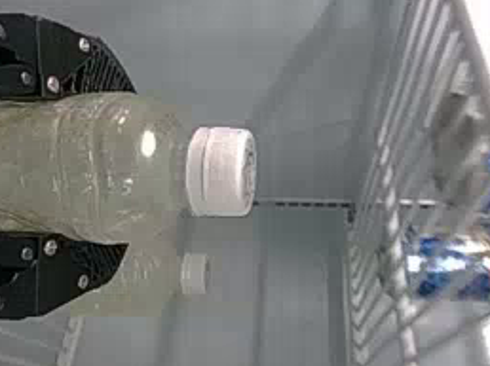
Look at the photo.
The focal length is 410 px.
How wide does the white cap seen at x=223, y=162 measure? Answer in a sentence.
In reality, the white cap seen at x=223, y=162 is 2.5 cm wide.
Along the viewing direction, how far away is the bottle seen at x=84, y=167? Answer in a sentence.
From the lens, the bottle seen at x=84, y=167 is about 13.1 cm away.
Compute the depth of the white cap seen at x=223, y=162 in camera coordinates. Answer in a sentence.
The z-distance from the camera to the white cap seen at x=223, y=162 is 13.9 cm.
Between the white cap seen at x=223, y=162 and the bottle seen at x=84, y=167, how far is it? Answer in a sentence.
The 3D distance between the bottle seen at x=84, y=167 and the white cap seen at x=223, y=162 comes to 4.4 cm.
